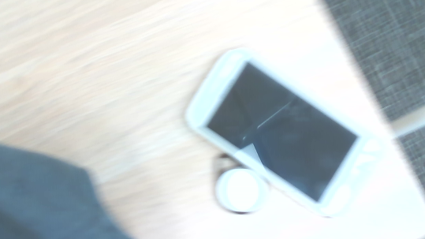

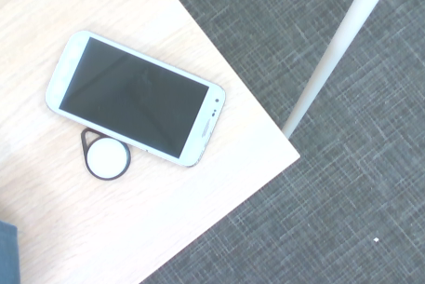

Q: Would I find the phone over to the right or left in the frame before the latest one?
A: Right.
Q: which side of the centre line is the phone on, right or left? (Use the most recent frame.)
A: Left.
